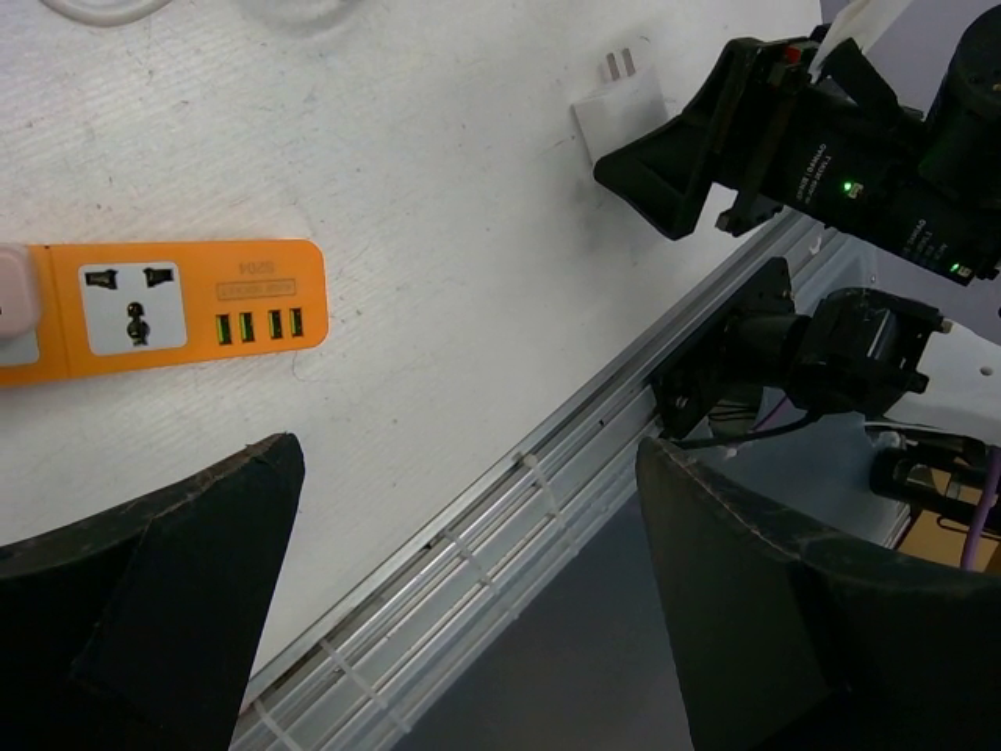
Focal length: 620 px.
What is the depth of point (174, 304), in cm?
24.2
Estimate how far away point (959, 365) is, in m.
0.397
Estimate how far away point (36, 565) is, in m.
0.071
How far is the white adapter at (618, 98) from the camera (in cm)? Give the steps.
Actual span ~ 6.1 cm
Endpoints: (578, 121), (657, 77)
Span in the image = sqrt((657 - 578)**2 + (121 - 77)**2) = 90 px
Depth = focal length * actual span / span in the image = 620 * 6.1 / 90 = 42.0 cm
